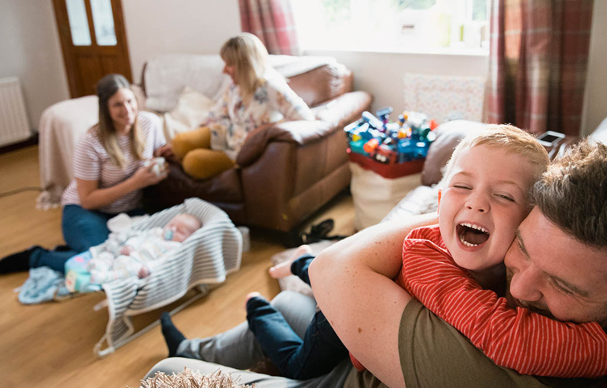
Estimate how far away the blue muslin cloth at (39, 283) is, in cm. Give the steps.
Endpoints: (15, 290), (64, 280)
Real span: about 24.6 cm
Span in the image = sqrt((64 - 15)^2 + (290 - 280)^2) = 50 px
Focal length: about 480 px
Distance = focal length * real span / span in the image = 480 * 24.6 / 50 = 236.2 cm
